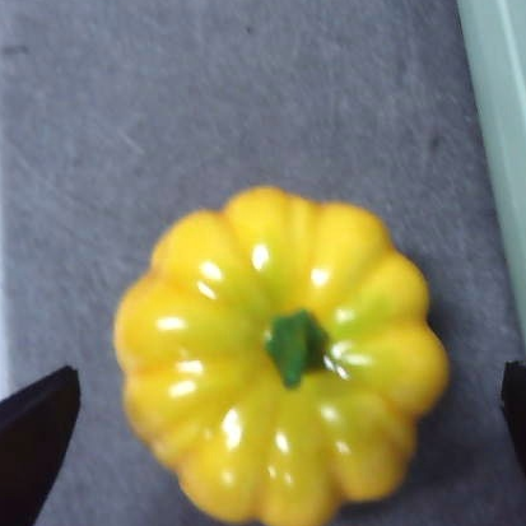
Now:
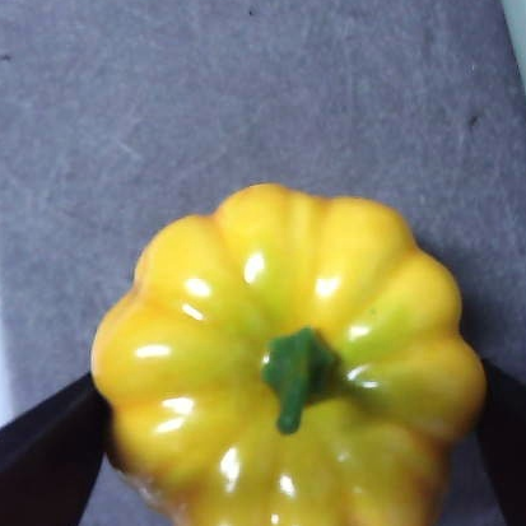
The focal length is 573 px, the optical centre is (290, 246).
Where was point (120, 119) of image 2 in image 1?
[125, 115]
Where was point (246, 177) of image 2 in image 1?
[237, 177]
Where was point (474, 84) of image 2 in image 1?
[439, 111]
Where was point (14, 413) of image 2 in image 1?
[10, 379]
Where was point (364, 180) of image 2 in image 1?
[340, 186]
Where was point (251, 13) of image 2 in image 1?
[249, 31]
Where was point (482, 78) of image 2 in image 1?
[445, 106]
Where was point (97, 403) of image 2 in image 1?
on the gripper
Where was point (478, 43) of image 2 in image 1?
[444, 76]
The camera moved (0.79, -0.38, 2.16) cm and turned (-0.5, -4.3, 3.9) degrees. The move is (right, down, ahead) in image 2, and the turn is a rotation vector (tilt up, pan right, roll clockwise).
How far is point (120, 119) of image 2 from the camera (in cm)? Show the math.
Match in image 1: (125, 115)
Lens distortion: small
Without the rotation = (125, 115) rotated by (0.5, 4.3, -3.9) degrees = (162, 122)
Disparity in x = 162 - 120 = 42 px
Pixels from centre = 162 - 290 = -128 px
Depth = (focal length × move right - pixels from centre × move ahead) / disparity = (573 × 0.79 - (-128) × 2.16) / 42 = (452.67 - (-276.48)) / 42 = 729.15 / 42 = 17.4 cm
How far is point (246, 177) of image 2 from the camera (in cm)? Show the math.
Match in image 1: (237, 177)
Lens distortion: small
Without the rotation = (237, 177) rotated by (0.5, 4.3, -3.9) degrees = (275, 175)
Disparity in x = 275 - 246 = 29 px
Pixels from centre = 275 - 290 = -15 px
Depth = (focal length × move right - pixels from centre × move ahead) / disparity = (573 × 0.79 - (-15) × 2.16) / 29 = (452.67 - (-32.4)) / 29 = 485.07 / 29 = 16.7 cm
